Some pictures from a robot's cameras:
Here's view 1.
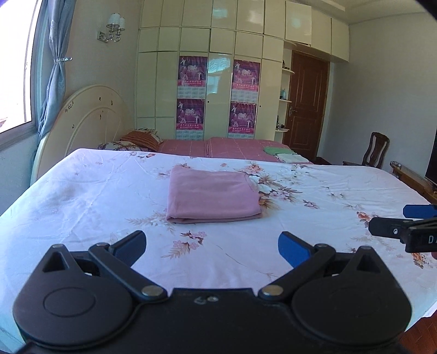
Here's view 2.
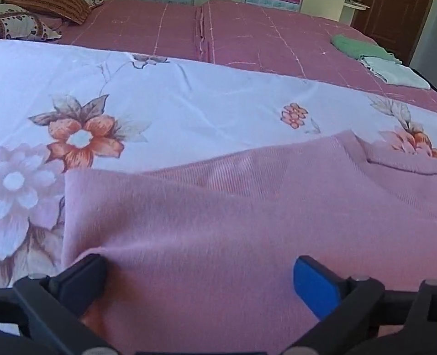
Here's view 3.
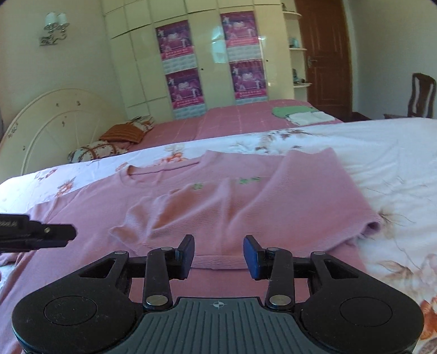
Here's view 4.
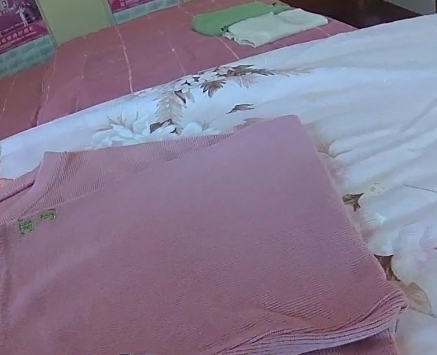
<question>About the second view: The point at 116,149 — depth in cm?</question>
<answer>21 cm</answer>
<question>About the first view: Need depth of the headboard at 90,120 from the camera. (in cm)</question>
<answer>132 cm</answer>
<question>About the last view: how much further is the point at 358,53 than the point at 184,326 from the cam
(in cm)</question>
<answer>22 cm</answer>
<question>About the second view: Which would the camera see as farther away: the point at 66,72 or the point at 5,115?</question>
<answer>the point at 66,72</answer>
